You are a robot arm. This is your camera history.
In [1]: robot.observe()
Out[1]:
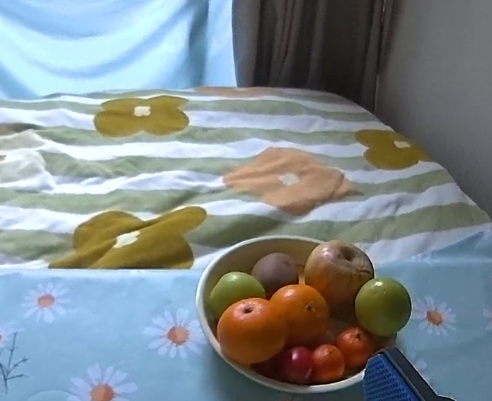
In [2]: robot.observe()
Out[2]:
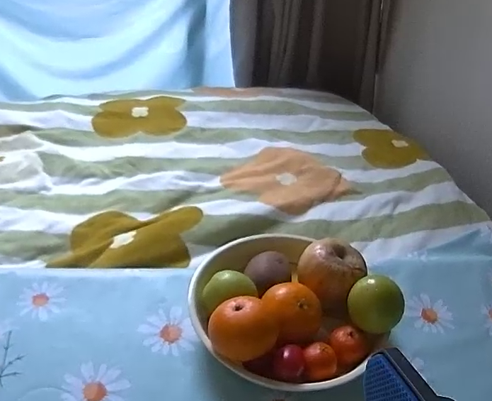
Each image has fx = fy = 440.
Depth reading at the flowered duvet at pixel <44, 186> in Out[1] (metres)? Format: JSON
{"answer_m": 0.898}
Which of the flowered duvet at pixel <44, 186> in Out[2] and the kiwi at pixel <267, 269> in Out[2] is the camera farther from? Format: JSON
{"answer": "flowered duvet"}
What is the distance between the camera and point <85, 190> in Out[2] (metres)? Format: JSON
{"answer_m": 0.912}
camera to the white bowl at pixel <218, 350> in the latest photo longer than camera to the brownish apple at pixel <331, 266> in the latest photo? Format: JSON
{"answer": false}
